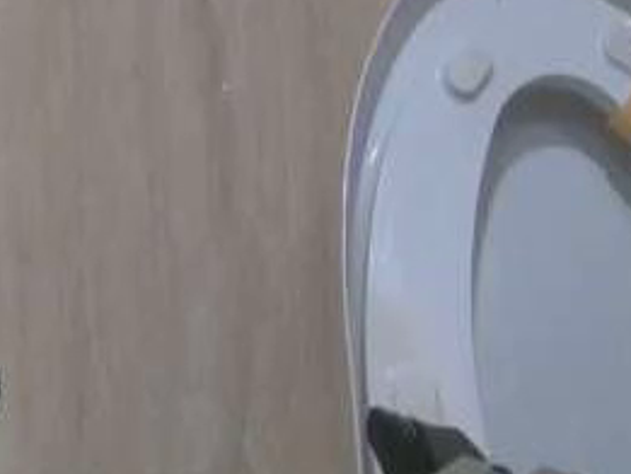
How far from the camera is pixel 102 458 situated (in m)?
0.855

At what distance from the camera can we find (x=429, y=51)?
652mm

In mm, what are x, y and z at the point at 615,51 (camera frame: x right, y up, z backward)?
(227, 110, -668)

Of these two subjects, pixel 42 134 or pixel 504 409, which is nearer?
pixel 504 409

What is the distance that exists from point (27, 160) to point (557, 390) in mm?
557

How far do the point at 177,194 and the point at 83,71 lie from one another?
15.1 cm

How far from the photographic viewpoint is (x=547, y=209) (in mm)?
683

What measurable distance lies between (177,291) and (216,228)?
2.73 inches

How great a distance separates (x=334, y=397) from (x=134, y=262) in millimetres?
256

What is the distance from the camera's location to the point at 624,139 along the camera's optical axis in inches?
26.36

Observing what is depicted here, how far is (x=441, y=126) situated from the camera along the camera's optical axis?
63.3 cm

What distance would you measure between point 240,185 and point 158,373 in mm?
185

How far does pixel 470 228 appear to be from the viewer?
2.032 ft

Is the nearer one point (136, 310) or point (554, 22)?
point (554, 22)

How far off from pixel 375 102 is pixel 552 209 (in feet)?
0.528

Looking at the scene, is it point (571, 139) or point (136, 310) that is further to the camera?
point (136, 310)

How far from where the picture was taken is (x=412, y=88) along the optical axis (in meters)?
0.641

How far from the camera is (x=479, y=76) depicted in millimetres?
641

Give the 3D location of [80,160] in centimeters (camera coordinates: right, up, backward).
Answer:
(-26.8, 6.5, -85.5)

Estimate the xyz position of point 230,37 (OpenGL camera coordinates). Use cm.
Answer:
(-10.1, 17.3, -89.5)

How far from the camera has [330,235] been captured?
92.3 centimetres
